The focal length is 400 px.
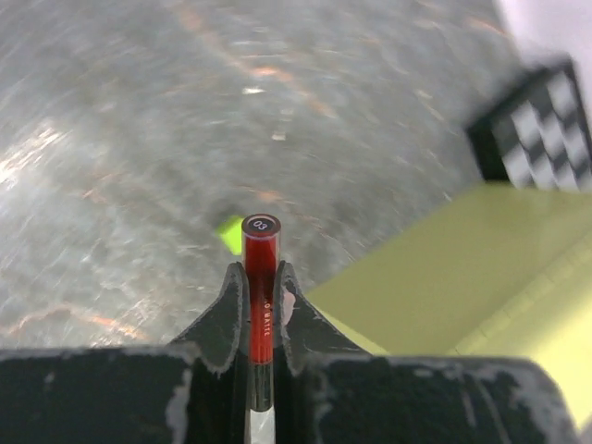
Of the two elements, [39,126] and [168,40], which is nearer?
[39,126]

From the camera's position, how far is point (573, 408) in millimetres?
319

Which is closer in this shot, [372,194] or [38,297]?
[38,297]

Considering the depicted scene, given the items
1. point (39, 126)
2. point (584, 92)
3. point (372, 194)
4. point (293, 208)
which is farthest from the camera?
point (584, 92)

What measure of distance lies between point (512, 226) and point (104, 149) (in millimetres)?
376

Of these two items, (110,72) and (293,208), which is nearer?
(110,72)

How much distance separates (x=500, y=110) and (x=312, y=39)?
0.831ft

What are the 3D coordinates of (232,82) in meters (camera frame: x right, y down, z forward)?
(-0.056, -0.122, 0.348)

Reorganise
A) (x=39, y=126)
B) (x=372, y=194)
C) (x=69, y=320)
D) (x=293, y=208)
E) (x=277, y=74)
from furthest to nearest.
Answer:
(x=372, y=194) → (x=293, y=208) → (x=277, y=74) → (x=69, y=320) → (x=39, y=126)

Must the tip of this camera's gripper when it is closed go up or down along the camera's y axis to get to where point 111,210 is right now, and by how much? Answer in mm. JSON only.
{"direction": "up", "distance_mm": 28}

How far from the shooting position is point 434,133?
467 mm

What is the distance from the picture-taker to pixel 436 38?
0.450 metres

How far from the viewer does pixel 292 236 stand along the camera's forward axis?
1.306 ft

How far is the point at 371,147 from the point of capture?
1.406 ft

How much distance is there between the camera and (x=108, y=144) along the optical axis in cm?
30.7

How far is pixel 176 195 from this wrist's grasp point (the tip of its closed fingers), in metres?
0.214

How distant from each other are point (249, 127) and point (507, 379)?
347mm

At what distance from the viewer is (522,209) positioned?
1.382 feet

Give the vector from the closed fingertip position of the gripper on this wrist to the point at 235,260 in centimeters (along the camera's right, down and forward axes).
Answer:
(-4.5, 1.7, 22.4)

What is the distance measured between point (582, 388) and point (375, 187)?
0.243m

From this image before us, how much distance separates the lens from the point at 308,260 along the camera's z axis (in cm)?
41.1

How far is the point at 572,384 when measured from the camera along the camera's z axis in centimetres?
30.4

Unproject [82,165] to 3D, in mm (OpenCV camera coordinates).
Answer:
(-166, -44, 300)

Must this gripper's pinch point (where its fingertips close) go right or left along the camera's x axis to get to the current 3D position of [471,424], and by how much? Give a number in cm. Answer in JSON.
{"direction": "right", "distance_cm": 2.6}

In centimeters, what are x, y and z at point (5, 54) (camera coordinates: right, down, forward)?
(-20.6, -11.9, 26.7)

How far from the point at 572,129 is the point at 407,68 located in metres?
0.251

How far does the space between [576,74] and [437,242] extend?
0.299m
